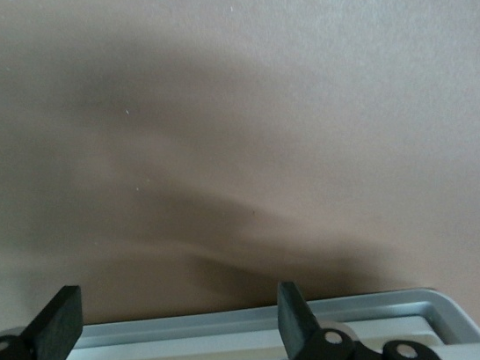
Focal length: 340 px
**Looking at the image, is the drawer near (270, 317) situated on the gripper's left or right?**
Right for the drawer near (270, 317).

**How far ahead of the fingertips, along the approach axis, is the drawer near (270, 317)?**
Around 34 millimetres forward.

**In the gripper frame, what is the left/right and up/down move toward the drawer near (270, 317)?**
It's 50 millimetres right and 32 millimetres down in the gripper's frame.

